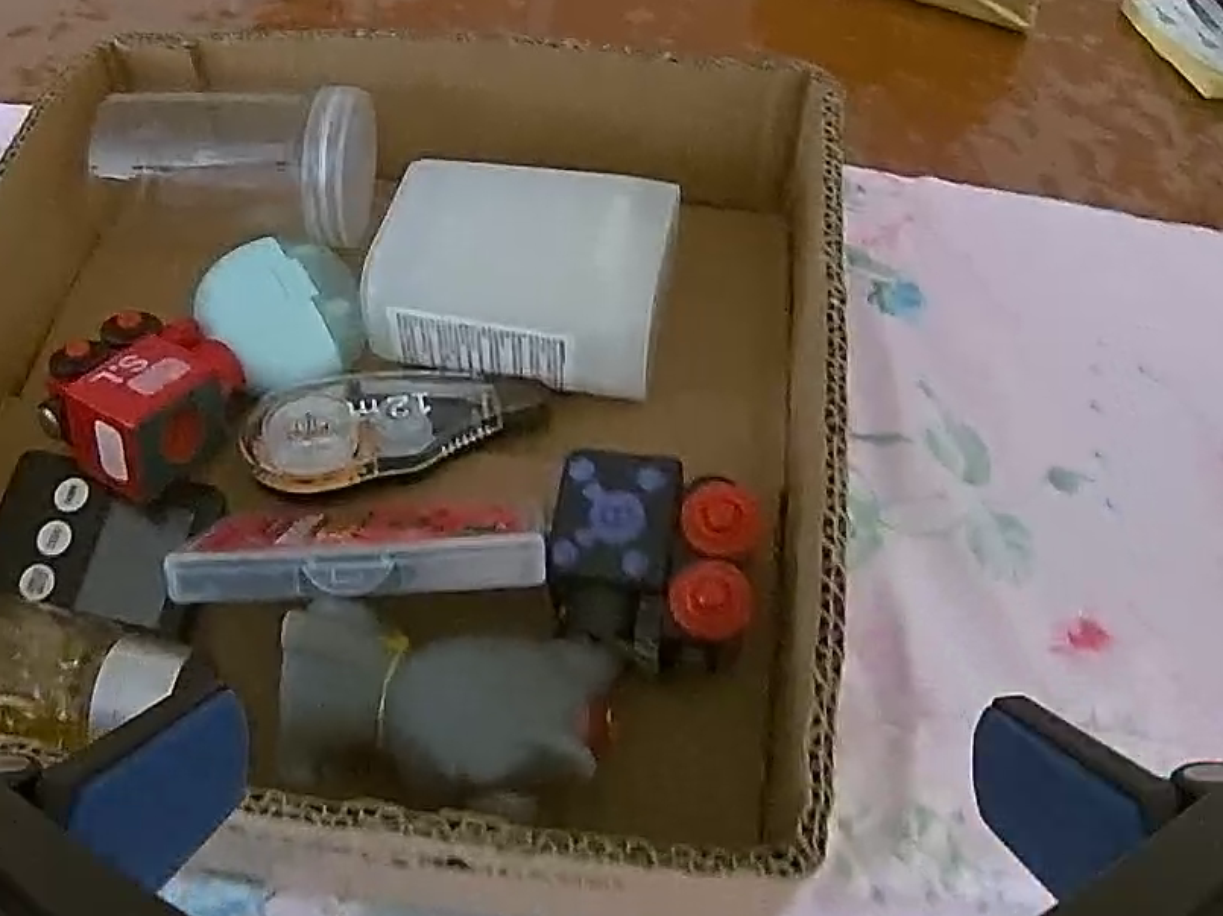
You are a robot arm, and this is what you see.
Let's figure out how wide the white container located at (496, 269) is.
around 3.3 inches
